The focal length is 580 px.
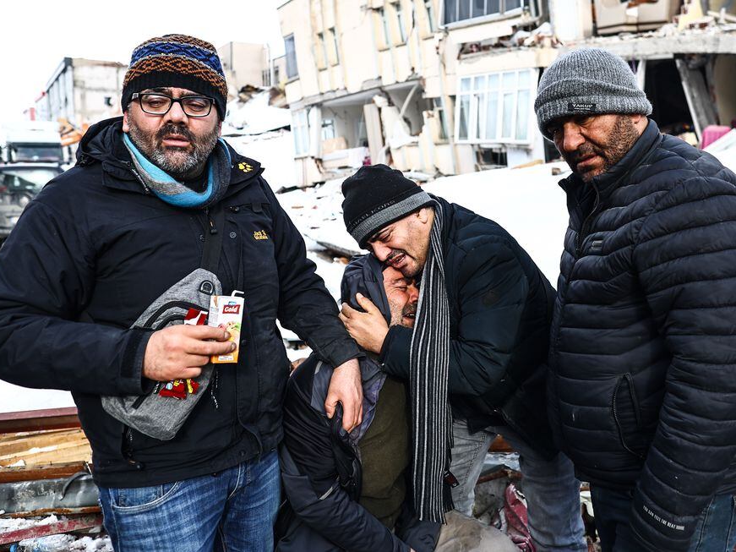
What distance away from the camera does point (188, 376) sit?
166 cm

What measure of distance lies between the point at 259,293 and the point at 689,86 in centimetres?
1364

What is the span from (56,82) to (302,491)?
5383 centimetres

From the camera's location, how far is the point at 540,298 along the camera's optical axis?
2460mm

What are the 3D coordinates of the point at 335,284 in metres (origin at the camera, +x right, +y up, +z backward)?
(-0.41, -0.11, -7.46)

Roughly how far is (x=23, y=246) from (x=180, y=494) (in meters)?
0.88

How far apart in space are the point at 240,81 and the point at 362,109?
20515 millimetres

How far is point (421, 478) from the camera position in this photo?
237cm

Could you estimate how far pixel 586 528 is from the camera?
3.45m

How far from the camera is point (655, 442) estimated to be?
67.6 inches

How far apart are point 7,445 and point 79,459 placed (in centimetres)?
60

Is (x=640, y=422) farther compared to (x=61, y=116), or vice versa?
(x=61, y=116)

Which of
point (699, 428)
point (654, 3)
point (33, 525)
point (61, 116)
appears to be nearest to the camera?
point (699, 428)

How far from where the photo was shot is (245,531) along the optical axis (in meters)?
2.13

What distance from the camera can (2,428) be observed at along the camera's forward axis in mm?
4035

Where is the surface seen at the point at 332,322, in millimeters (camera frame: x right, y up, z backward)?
(-137, -180, -2259)

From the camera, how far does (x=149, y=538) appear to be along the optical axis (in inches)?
72.3

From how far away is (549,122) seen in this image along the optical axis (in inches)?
77.7

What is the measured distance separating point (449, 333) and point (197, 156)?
115 cm

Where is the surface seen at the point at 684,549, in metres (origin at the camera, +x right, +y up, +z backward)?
(0.95, -0.82, -1.72)

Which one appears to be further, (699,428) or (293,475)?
(293,475)

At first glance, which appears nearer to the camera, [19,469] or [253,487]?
[253,487]

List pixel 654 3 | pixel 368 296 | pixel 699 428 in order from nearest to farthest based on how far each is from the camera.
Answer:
pixel 699 428, pixel 368 296, pixel 654 3
